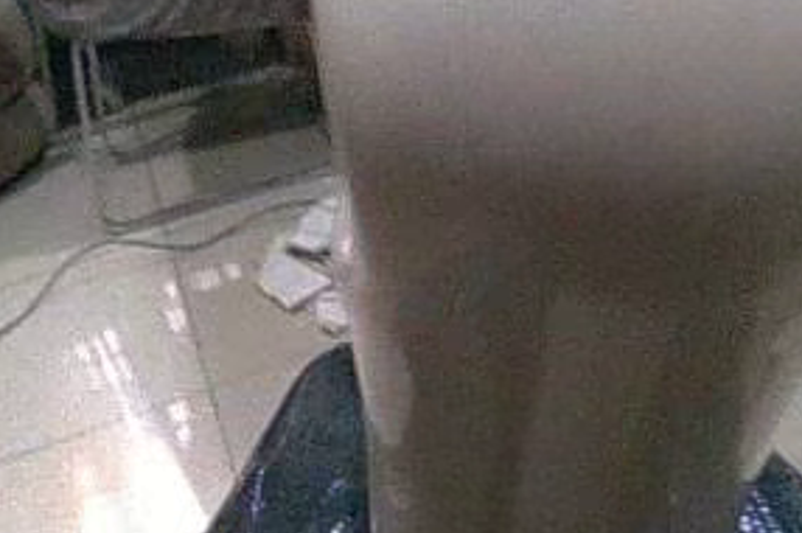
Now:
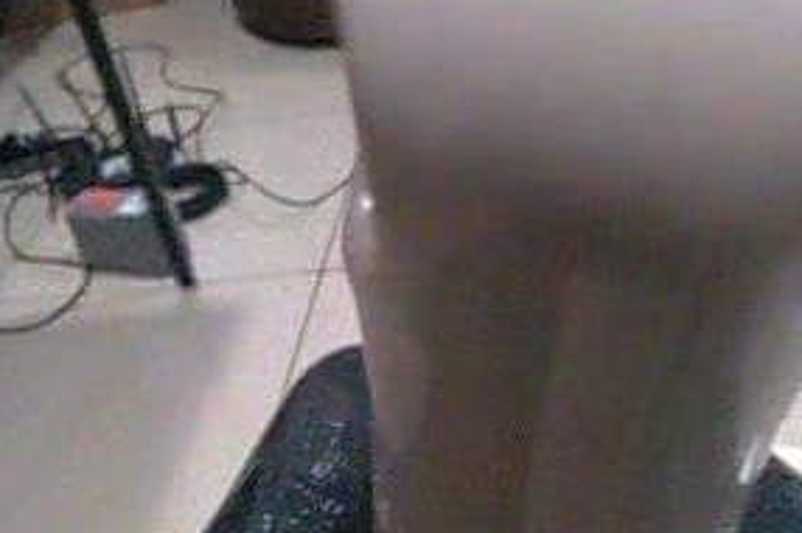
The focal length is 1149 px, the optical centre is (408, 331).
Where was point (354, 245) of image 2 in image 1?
moved
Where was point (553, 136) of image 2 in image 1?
moved
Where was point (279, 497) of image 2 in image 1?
on the gripper
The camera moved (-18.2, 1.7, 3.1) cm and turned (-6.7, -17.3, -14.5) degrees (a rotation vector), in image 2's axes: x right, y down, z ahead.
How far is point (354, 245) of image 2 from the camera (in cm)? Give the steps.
Same point in image 1: it moved, so can't triangulate
Depth ≈ 6.5 cm
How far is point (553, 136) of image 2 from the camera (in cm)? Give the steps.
Same point in image 1: it moved, so can't triangulate
Depth ≈ 5.6 cm
